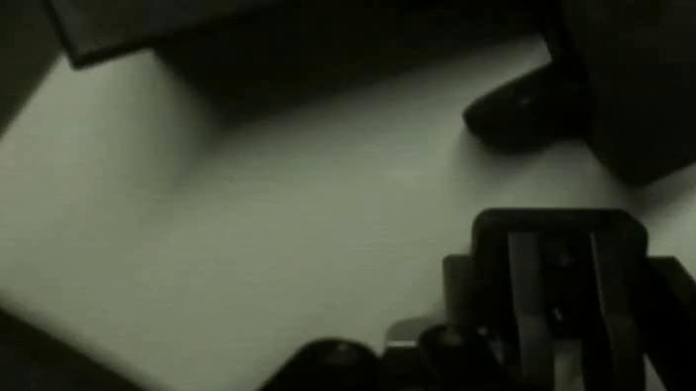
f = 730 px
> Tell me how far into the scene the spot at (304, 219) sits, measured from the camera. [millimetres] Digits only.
185
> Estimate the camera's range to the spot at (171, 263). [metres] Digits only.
0.190
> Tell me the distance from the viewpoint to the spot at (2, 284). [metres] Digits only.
0.193
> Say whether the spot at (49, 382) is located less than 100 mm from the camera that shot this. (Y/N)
N
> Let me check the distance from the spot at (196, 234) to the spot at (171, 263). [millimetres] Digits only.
10
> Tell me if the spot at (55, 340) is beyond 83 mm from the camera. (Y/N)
Y
